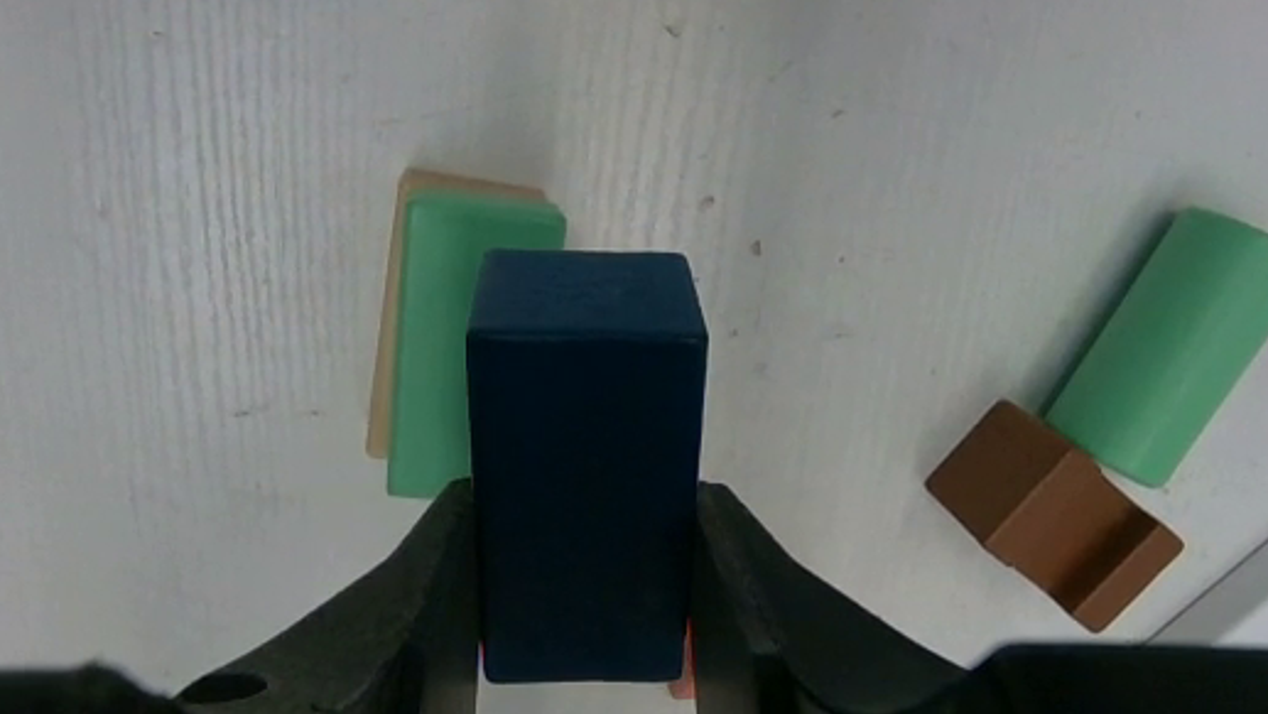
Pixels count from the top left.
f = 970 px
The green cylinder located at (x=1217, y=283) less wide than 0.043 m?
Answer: yes
